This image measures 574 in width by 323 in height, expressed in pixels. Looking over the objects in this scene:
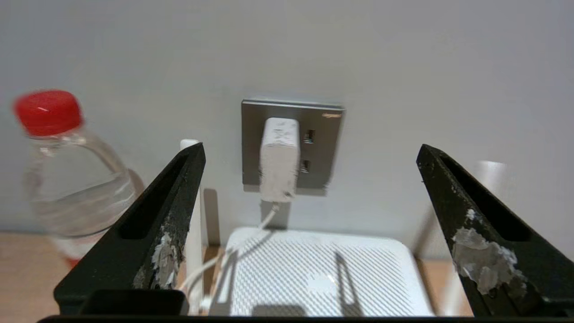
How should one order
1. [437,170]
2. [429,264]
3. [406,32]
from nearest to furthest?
[437,170] → [406,32] → [429,264]

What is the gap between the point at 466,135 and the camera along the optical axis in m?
0.279

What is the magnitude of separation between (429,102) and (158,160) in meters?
0.264

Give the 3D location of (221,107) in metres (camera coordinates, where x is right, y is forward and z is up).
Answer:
(-0.060, 0.265, 0.053)

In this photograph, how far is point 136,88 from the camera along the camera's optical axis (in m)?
0.260

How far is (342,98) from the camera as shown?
10.19 inches

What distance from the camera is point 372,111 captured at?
26.5cm

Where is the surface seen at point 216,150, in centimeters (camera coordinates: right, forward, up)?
(-6.9, 28.4, 1.5)

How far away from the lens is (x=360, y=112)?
265 millimetres

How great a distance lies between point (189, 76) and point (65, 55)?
10.9 centimetres

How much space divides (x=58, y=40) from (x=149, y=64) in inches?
2.98

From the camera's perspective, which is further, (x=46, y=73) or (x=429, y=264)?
(x=429, y=264)

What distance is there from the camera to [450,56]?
0.793 ft

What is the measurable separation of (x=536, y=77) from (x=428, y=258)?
0.735 ft

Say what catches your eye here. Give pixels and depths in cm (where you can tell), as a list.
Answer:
- white router (323, 274)
- water bottle (67, 170)
- white adapter (279, 159)
- grey wall socket (323, 147): 27.2 cm

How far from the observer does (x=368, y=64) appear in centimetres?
24.5

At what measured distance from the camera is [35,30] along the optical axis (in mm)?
238
